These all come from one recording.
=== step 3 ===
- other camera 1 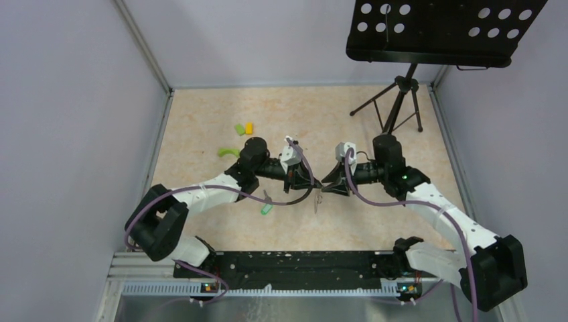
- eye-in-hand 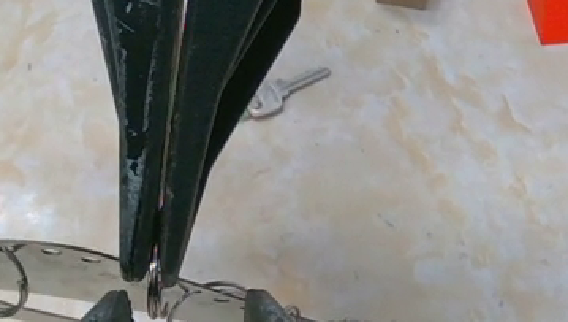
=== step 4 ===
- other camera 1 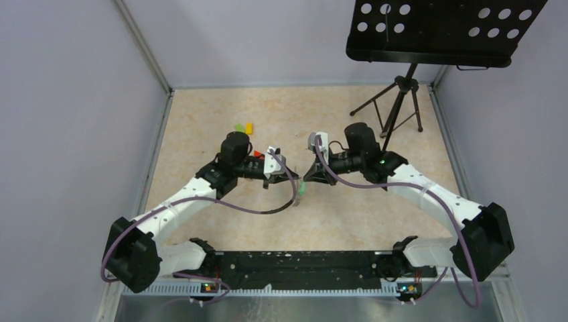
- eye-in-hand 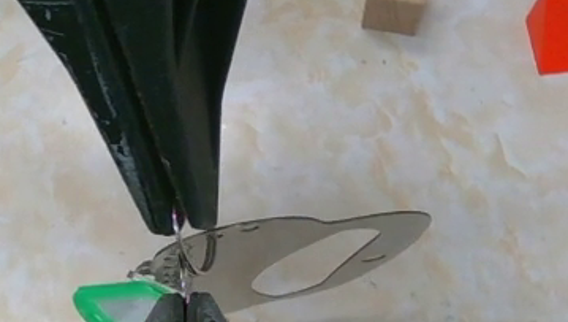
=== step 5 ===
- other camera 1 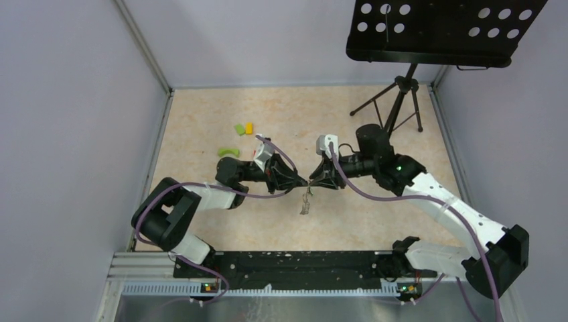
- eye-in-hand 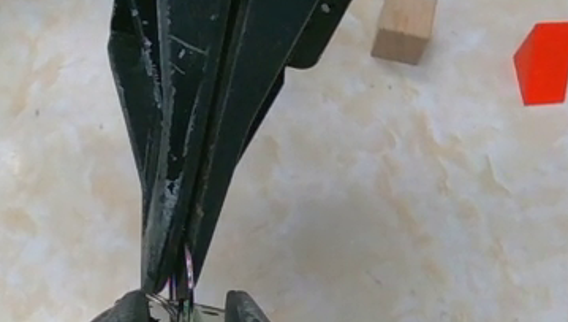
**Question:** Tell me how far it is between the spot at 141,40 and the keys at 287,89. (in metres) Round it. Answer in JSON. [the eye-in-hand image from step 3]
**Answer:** {"estimate_m": 0.28}

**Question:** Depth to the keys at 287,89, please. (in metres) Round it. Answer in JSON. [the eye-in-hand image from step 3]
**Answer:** {"estimate_m": 0.39}

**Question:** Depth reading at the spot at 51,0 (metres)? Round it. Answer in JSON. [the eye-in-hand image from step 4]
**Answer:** {"estimate_m": 0.11}

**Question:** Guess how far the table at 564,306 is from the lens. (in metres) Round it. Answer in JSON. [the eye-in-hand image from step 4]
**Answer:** {"estimate_m": 0.33}

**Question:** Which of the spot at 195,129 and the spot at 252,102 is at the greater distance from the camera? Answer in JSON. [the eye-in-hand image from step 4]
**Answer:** {"estimate": "spot at 252,102"}

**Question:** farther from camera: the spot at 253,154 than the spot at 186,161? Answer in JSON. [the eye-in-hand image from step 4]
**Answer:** {"estimate": true}

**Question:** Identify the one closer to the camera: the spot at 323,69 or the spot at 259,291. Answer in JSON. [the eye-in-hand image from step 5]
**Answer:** {"estimate": "spot at 259,291"}

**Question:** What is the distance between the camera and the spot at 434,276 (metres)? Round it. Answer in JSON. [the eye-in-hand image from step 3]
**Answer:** {"estimate_m": 0.34}

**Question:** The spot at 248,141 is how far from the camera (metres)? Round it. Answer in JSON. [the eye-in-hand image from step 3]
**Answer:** {"estimate_m": 0.38}

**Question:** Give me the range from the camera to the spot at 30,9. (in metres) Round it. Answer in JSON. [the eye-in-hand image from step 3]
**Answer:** {"estimate_m": 0.42}

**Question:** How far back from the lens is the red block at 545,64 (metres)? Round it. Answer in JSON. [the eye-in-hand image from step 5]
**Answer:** {"estimate_m": 0.43}

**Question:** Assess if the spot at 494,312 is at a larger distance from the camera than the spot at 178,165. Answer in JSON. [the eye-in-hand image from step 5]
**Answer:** {"estimate": true}

